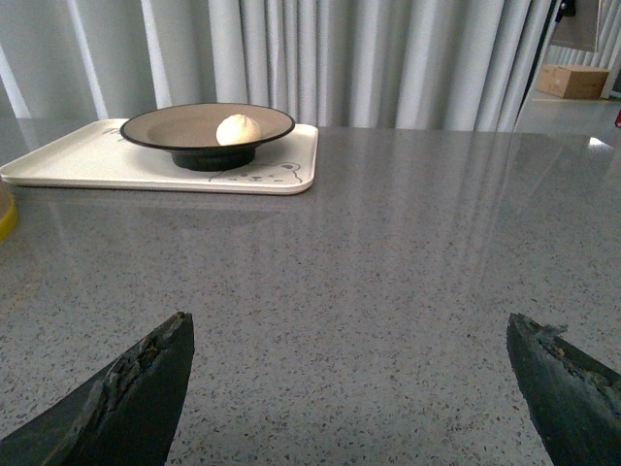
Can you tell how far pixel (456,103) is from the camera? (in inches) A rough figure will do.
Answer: 28 in.
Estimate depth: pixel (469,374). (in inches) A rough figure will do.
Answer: 9 in.
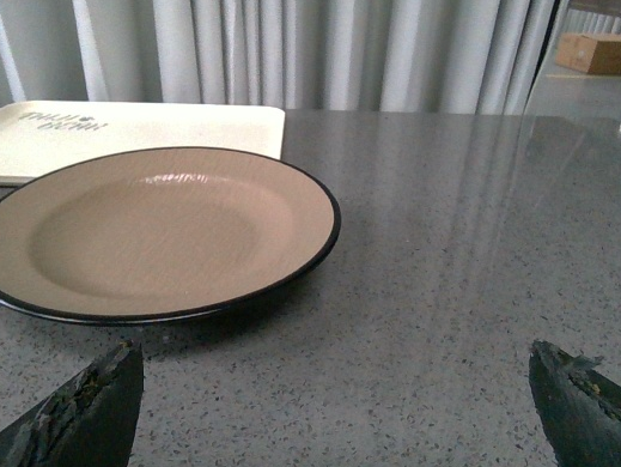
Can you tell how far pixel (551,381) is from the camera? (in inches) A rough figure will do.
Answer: 4 in.
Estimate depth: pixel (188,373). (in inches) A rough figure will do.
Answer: 10 in.
